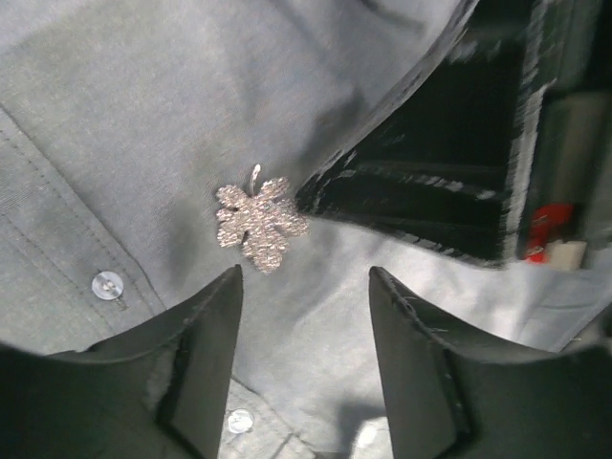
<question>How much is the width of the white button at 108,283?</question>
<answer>1.2 centimeters wide.</answer>
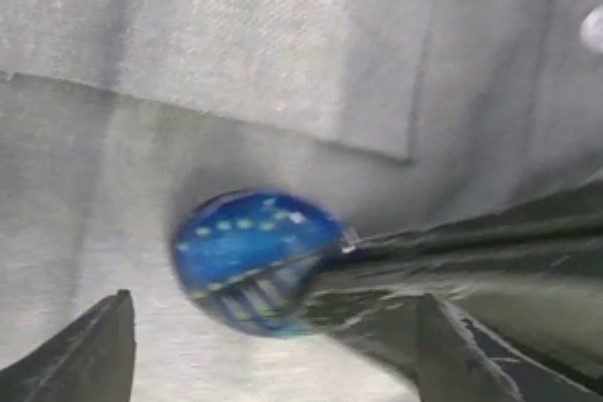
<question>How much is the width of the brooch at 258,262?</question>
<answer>3.0 centimeters wide.</answer>
